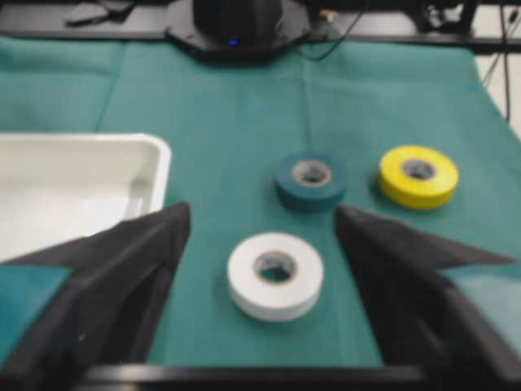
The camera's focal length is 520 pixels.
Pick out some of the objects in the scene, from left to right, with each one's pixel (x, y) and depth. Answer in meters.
white plastic tray: [54, 189], 0.501 m
white tape roll: [274, 277], 0.431 m
blue tape roll: [304, 181], 0.507 m
yellow tape roll: [413, 177], 0.513 m

